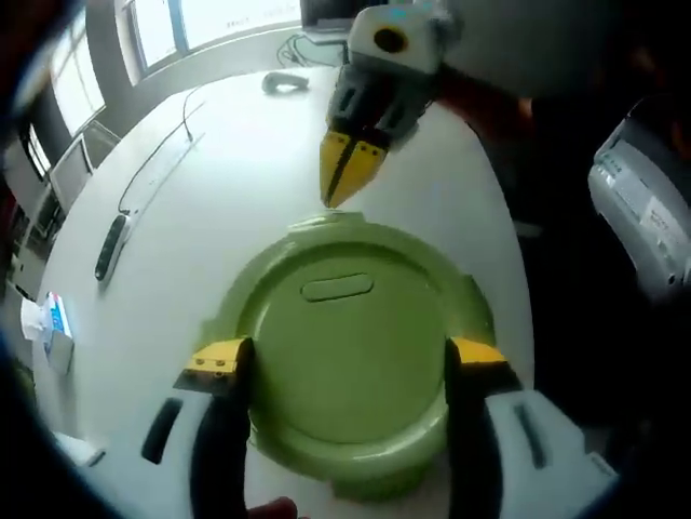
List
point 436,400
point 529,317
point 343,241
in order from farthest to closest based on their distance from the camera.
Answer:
1. point 529,317
2. point 343,241
3. point 436,400

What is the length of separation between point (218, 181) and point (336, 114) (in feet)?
0.732

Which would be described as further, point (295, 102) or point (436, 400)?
point (295, 102)

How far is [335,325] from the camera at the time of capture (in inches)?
5.08

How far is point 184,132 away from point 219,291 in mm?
466

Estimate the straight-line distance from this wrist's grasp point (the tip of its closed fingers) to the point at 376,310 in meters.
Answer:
0.024

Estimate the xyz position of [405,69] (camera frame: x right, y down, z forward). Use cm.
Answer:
(4.3, -14.4, 13.8)

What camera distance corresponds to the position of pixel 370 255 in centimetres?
15.1

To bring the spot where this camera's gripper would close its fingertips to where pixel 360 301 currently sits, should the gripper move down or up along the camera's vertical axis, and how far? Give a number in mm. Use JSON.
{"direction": "up", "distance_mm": 20}

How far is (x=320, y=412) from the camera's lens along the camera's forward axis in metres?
0.101

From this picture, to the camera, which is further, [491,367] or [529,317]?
[529,317]

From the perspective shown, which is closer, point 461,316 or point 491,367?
point 491,367

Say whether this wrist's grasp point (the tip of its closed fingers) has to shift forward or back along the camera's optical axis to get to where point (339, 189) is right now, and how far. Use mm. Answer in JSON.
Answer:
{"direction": "forward", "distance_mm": 42}

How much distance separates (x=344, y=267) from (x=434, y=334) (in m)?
0.071

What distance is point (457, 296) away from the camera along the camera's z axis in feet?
0.437

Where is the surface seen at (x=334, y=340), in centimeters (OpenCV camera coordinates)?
(-1.0, 5.1, 12.5)

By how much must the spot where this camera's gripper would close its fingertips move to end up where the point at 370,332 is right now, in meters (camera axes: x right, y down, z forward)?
(0.013, -0.003, 0.003)

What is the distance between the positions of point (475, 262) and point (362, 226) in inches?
6.03

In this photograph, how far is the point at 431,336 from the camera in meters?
0.124

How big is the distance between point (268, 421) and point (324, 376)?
4.3 cm

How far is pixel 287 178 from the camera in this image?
289 mm

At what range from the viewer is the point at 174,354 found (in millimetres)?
167

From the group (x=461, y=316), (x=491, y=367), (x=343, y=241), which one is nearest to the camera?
(x=491, y=367)

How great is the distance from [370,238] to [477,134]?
1.341 feet

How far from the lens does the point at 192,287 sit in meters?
0.207

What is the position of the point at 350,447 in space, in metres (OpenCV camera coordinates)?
(-0.001, 0.106, 0.090)

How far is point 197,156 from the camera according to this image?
33.0cm
